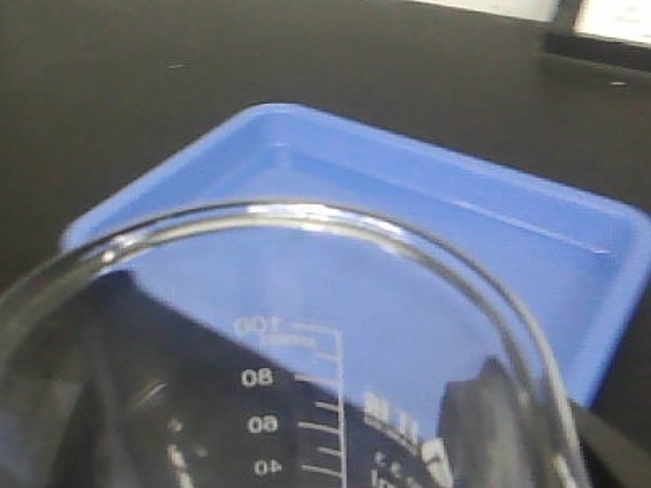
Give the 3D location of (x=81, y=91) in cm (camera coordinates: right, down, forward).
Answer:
(-23.4, -14.7, 75.5)

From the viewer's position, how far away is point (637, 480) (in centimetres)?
9.6

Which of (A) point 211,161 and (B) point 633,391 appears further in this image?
(A) point 211,161

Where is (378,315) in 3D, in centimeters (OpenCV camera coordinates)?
(0.8, 1.1, 12.0)

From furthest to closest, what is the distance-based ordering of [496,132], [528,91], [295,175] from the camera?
[528,91] → [496,132] → [295,175]

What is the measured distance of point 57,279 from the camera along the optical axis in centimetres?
10.8

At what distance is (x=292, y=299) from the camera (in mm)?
124

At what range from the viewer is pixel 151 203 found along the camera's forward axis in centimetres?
56.6

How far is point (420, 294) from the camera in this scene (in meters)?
0.116

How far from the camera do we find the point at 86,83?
2.530 feet

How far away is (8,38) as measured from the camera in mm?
852

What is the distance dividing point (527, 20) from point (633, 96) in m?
0.200

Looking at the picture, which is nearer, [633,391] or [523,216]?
[633,391]

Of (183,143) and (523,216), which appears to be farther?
(183,143)

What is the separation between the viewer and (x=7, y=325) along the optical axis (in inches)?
3.99

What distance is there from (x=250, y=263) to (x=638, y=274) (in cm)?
44.0

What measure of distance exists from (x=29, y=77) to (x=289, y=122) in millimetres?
295

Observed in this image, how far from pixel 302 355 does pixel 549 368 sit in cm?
3.9

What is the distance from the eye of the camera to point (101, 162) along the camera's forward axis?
0.653 metres

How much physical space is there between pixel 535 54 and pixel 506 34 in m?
0.056

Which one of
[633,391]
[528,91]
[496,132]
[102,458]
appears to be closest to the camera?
[102,458]

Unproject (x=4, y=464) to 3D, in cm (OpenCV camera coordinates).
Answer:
(-3.8, 2.6, 9.4)

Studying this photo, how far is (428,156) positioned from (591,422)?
0.516m
